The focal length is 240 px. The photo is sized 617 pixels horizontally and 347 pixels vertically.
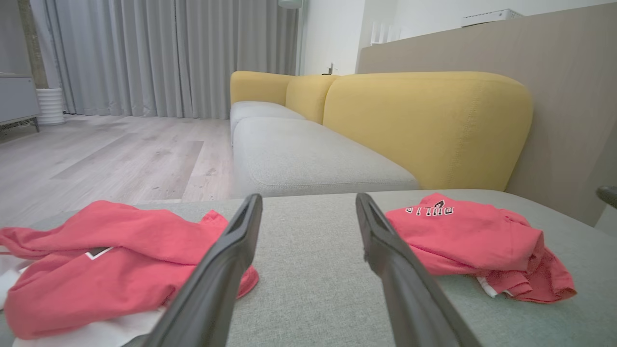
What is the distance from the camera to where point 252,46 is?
3207mm

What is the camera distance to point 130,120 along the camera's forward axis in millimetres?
2828

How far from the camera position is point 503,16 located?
83.9 cm

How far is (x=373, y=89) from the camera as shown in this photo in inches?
43.50

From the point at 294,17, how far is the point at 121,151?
9.281 feet

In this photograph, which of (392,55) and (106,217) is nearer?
(106,217)

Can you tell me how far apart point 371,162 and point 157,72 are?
336.9 cm

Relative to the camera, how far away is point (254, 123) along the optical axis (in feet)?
4.217

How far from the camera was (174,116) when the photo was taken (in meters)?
3.211

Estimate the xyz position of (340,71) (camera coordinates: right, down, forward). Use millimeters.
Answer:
(280, -1012, 2082)

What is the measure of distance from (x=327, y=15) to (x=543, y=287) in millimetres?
2725

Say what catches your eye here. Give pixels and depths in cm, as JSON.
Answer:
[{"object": "yellow sofa backrest", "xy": [434, 125], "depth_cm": 76.8}]

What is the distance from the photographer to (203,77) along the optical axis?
3158 mm

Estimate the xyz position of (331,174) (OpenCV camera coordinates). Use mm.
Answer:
(65, -28, 674)

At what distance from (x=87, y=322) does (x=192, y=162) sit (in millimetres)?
1643

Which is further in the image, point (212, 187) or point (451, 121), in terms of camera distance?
point (212, 187)

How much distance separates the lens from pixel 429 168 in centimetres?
78.2

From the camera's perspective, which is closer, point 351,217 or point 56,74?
point 351,217
